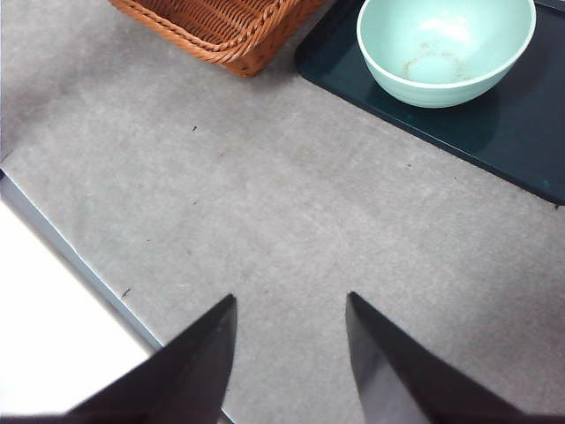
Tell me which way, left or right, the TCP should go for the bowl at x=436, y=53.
The bowl at x=436, y=53? right.
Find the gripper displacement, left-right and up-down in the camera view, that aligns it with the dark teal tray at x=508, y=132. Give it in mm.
Move 165 mm to the right and 18 mm up to align with the dark teal tray at x=508, y=132.
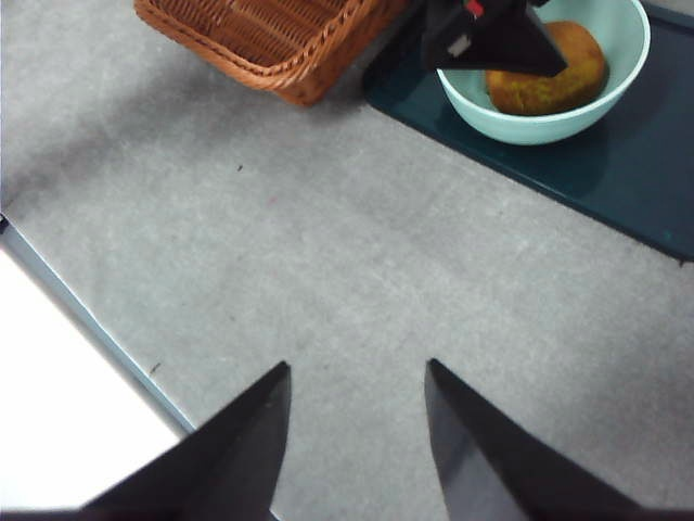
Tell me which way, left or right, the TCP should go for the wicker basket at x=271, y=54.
The wicker basket at x=271, y=54? left.
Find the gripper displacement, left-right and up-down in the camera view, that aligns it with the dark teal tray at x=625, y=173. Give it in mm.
Move 166 mm to the right and 12 mm up to align with the dark teal tray at x=625, y=173.
